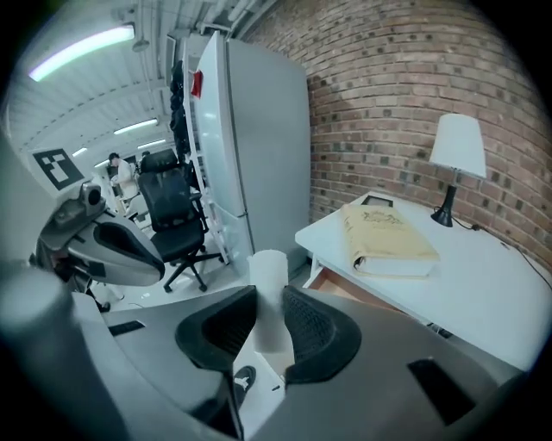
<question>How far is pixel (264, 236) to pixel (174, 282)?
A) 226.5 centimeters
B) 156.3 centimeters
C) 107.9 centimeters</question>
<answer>C</answer>
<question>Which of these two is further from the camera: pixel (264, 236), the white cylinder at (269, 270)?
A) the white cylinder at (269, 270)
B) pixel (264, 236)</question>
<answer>B</answer>
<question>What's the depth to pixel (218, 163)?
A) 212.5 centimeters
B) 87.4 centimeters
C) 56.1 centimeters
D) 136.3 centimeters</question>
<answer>C</answer>
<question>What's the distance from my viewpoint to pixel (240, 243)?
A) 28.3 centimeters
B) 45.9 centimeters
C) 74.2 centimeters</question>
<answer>C</answer>
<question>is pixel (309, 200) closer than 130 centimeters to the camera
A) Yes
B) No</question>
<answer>A</answer>
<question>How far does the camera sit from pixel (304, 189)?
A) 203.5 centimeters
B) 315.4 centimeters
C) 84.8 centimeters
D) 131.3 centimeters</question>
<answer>C</answer>
